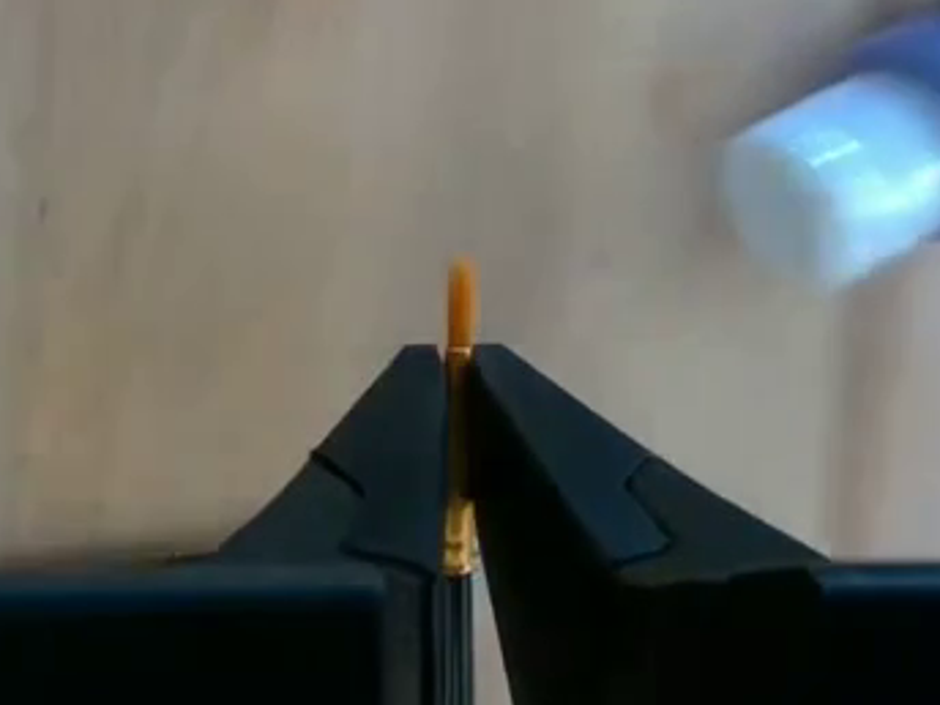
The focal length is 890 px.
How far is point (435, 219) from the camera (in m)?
0.139
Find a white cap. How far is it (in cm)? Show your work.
Position in the image: (845, 173)
Edges: (806, 99), (895, 256)
Span in the image = sqrt((895 - 806)**2 + (256 - 99)**2) = 180 px
Physical span ~ 2.6 cm
Depth = focal length * physical span / span in the image = 890 * 2.6 / 180 = 12.9 cm
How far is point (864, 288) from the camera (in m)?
0.153
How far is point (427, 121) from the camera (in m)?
0.139
